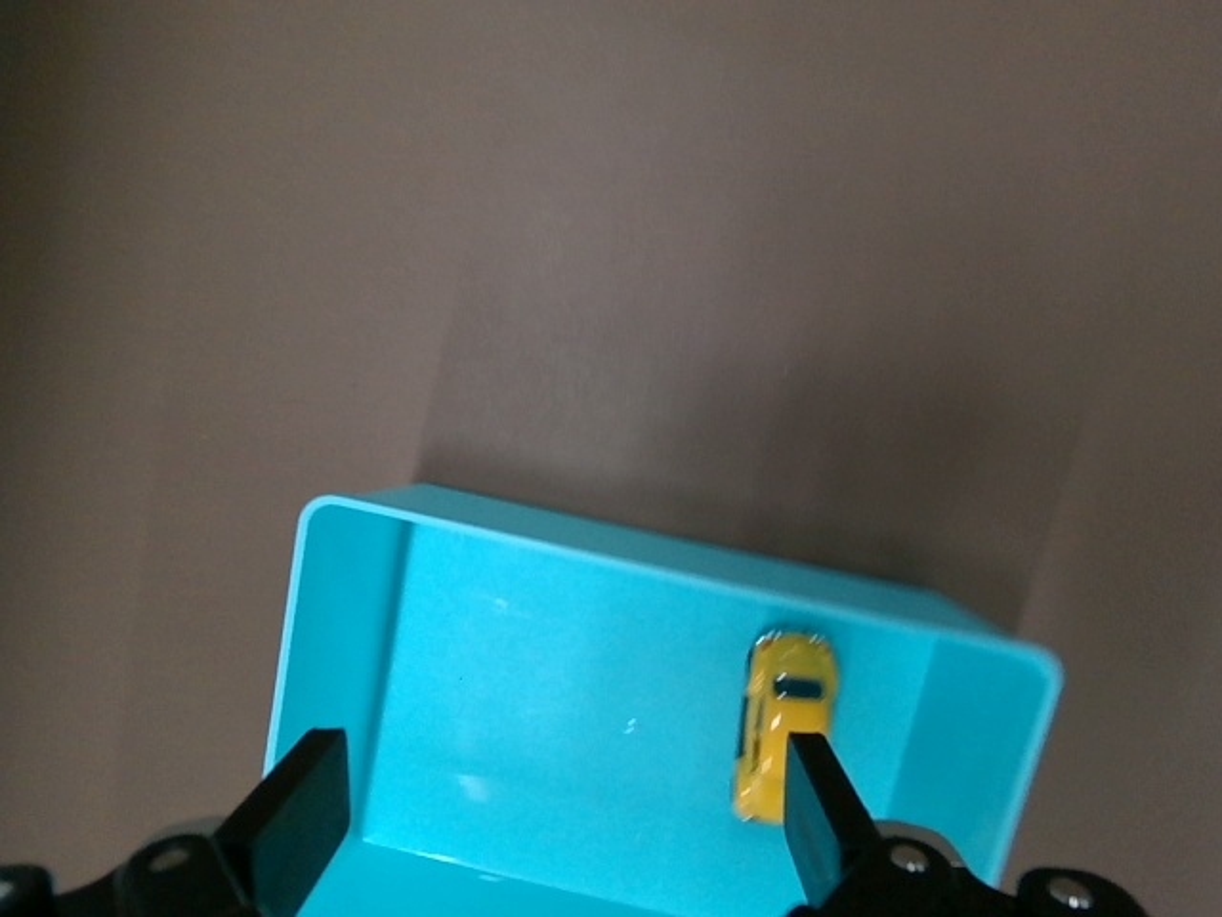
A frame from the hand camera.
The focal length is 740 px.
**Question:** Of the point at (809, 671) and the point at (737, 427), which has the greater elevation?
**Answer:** The point at (809, 671) is higher.

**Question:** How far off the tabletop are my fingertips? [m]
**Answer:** The drop is 0.239 metres.

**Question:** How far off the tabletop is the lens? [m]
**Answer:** It's 0.392 metres up.

